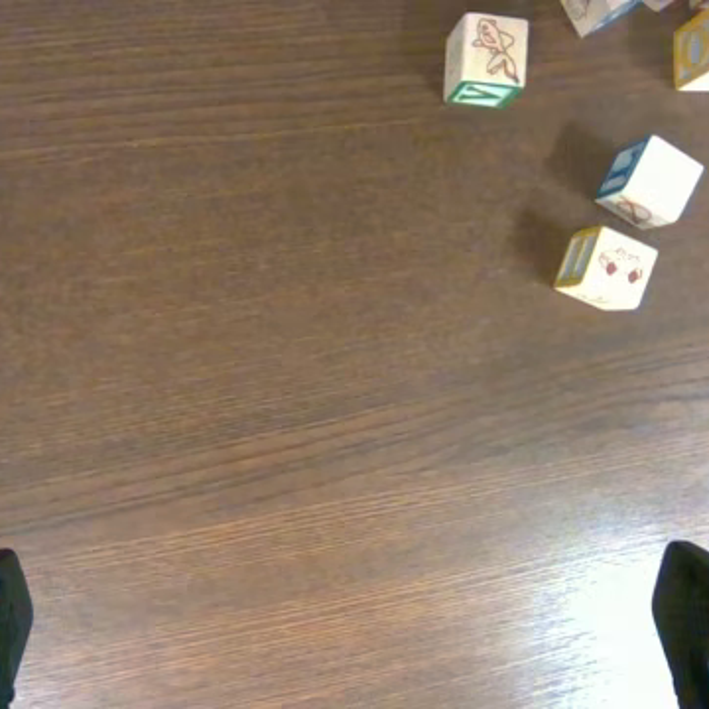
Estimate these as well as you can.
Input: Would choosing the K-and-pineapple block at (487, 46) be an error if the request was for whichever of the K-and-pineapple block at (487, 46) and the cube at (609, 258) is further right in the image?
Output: yes
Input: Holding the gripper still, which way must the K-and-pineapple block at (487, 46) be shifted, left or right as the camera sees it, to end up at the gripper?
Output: left
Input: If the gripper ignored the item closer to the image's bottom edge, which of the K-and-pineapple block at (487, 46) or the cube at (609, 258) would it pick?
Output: the K-and-pineapple block
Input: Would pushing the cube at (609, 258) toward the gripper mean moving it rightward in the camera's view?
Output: no
